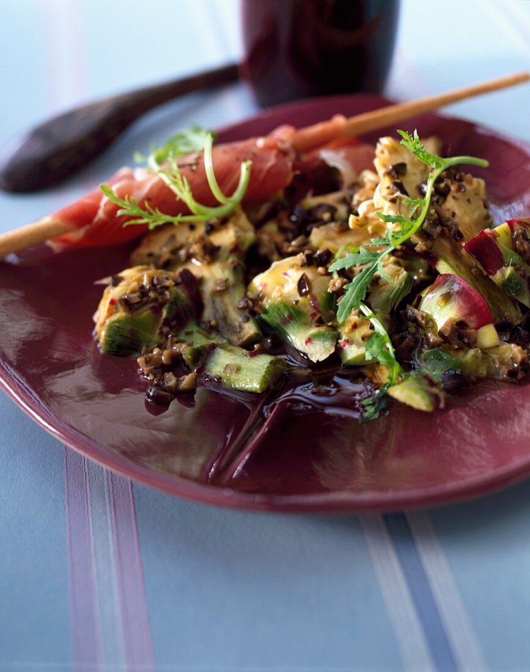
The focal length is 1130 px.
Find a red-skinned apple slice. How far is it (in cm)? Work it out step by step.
Location: (460, 308)
Edges: (430, 286), (498, 338)
Span in pixels = √((498 - 430)² + (338 - 286)²) = 86 px
Actual span ≈ 3.3 cm
Distance from the camera = focal length · actual span / span in pixels = 1130 · 3.3 / 86 = 43.4 cm
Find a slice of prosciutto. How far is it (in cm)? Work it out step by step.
Location: (191, 167)
Edges: (54, 239), (371, 148)
Span in pixels = √((371 - 54)² + (239 - 148)²) = 330 px
Actual span ≈ 15.3 cm
Distance from the camera = focal length · actual span / span in pixels = 1130 · 15.3 / 330 = 52.4 cm
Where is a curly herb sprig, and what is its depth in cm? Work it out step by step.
Location: (393, 228)
Edges: (337, 320), (440, 157)
Span in pixels = √((440 - 337)² + (320 - 157)²) = 193 px
Actual span ≈ 7.5 cm
Distance from the camera = focal length · actual span / span in pixels = 1130 · 7.5 / 193 = 43.9 cm
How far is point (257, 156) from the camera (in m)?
0.527
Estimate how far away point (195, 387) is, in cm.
44.4
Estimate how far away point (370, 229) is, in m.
0.471
